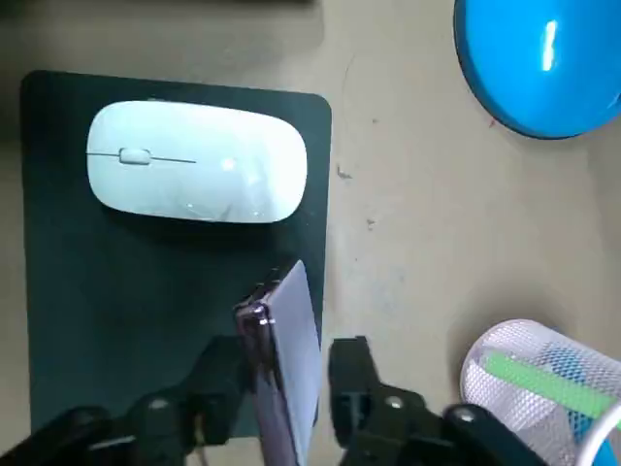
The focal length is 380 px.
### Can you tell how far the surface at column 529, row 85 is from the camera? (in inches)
9.0 inches

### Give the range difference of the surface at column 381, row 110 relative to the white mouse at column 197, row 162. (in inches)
1.5 inches

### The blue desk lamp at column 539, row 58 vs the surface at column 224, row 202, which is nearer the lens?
the surface at column 224, row 202

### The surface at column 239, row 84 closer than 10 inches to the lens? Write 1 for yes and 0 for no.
1

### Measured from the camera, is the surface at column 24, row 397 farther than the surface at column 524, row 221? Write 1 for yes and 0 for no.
0

